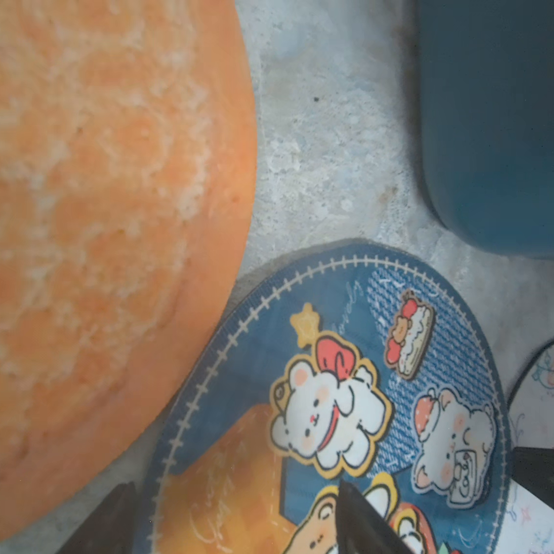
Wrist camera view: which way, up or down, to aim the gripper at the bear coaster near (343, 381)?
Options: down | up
up

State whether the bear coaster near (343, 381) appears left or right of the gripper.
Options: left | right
right

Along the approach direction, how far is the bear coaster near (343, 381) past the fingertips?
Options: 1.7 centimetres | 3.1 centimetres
3.1 centimetres

